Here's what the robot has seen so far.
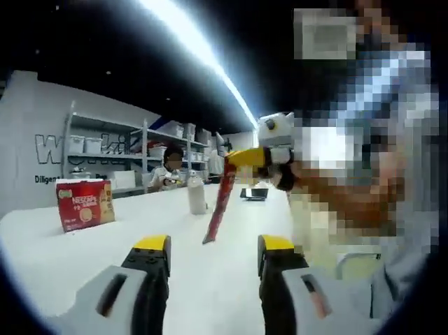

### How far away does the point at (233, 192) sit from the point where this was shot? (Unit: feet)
4.1

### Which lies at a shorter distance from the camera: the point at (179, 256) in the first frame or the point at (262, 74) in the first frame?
point at (179, 256) in the first frame

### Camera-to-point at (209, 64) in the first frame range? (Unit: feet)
6.9

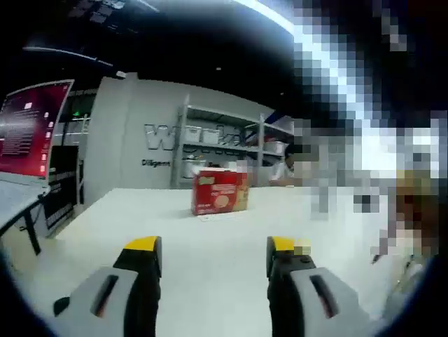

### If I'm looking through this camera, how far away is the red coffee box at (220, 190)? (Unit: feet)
1.9

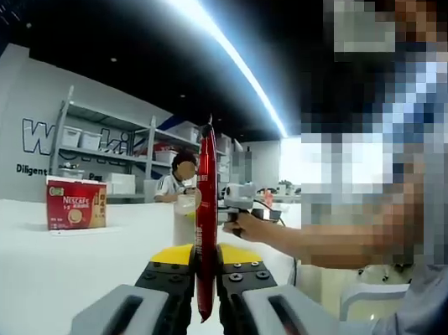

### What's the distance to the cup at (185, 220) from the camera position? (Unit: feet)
1.3

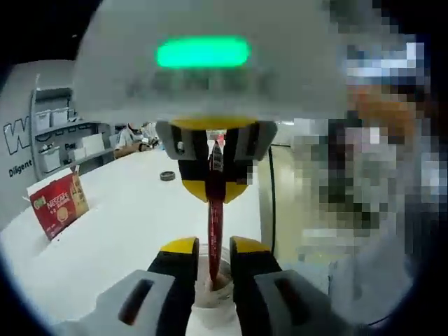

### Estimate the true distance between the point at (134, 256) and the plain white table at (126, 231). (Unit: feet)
0.4

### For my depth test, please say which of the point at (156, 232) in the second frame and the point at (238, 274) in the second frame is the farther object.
point at (156, 232) in the second frame

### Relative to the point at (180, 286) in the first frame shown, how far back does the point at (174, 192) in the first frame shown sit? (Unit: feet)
4.0

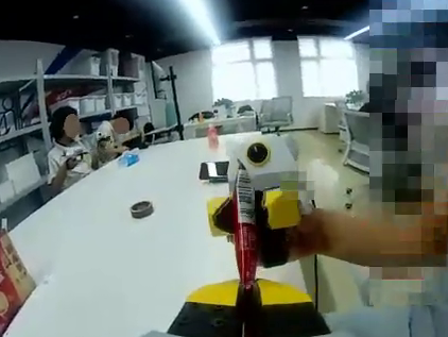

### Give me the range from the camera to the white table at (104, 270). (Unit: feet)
1.4

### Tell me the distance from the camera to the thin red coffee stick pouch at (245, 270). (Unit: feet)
0.4

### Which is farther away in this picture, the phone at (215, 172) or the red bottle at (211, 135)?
red bottle

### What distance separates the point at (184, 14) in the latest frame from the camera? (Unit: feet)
10.3

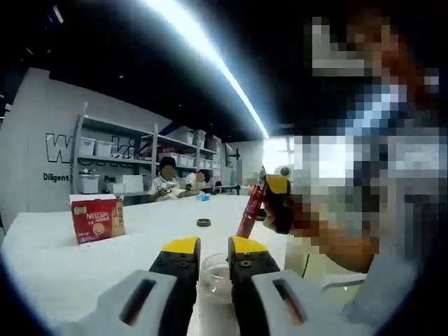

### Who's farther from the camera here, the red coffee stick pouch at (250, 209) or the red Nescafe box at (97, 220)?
red Nescafe box

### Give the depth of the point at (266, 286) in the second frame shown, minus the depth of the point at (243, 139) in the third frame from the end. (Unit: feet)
0.3

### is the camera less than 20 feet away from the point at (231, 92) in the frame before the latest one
Yes.

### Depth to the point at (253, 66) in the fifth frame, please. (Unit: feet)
14.9

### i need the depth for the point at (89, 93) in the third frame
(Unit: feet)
6.8

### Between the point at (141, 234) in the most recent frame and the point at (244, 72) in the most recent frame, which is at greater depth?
point at (244, 72) in the most recent frame

